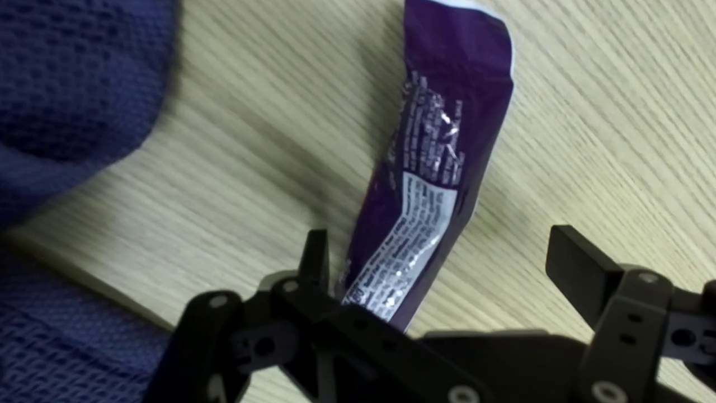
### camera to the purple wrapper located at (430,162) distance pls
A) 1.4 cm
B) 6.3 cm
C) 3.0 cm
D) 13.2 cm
D

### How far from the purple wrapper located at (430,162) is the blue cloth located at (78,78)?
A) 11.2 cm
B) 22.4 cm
A

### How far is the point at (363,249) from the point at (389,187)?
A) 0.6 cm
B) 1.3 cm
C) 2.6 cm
C

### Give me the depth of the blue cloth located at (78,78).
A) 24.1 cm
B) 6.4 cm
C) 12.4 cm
C

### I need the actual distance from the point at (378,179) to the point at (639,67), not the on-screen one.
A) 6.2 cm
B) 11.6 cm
B

